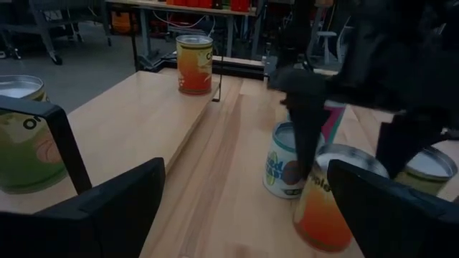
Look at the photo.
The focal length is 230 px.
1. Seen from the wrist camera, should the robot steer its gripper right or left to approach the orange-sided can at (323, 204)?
Right
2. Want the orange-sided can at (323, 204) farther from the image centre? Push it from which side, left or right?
Left
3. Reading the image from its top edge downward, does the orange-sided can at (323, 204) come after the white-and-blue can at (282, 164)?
Yes
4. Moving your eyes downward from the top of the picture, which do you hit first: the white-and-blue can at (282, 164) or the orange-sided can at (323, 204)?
The white-and-blue can
